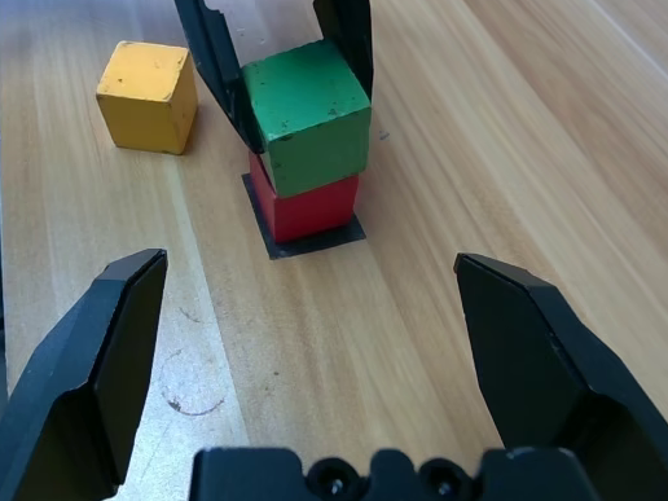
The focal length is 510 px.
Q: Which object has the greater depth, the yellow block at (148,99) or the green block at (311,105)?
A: The yellow block
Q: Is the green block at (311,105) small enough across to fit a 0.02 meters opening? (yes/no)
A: No
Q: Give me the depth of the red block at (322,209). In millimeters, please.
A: 234 millimeters
